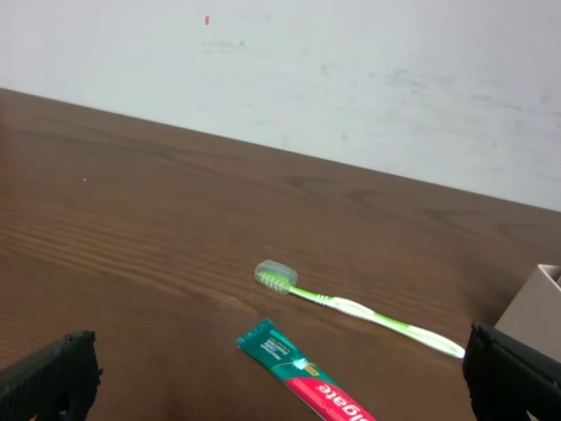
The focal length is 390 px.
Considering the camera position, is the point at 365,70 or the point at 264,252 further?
the point at 365,70

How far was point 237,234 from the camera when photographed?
41.3cm

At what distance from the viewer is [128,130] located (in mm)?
589

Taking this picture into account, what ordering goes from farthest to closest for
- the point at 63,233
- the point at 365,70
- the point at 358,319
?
the point at 365,70 > the point at 63,233 > the point at 358,319

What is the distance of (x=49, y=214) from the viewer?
15.22 inches

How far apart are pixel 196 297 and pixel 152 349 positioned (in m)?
0.061

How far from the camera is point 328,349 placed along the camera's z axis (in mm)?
307

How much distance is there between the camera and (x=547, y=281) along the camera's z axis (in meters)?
0.281

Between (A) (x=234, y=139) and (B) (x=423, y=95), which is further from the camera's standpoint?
(A) (x=234, y=139)

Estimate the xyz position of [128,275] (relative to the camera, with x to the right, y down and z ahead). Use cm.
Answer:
(-13.3, 5.7, 33.6)

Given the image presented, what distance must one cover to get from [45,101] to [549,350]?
2.418 feet

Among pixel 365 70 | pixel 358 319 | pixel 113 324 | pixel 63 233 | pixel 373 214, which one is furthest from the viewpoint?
pixel 365 70

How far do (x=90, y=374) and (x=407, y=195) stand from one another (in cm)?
53.3

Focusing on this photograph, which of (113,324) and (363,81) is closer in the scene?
(113,324)

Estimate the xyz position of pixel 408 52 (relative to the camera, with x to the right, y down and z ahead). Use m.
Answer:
(0.175, -0.216, 0.531)

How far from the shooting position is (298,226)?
0.448 meters

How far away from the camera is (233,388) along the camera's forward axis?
10.40 inches

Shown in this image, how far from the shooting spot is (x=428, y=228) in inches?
19.63

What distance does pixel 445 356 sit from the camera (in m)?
0.323

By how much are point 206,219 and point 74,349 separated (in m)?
0.347

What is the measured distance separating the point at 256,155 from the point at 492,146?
0.356 m

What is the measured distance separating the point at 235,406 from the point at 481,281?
0.999ft

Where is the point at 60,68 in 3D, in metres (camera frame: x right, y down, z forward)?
(-0.355, -0.228, 0.609)
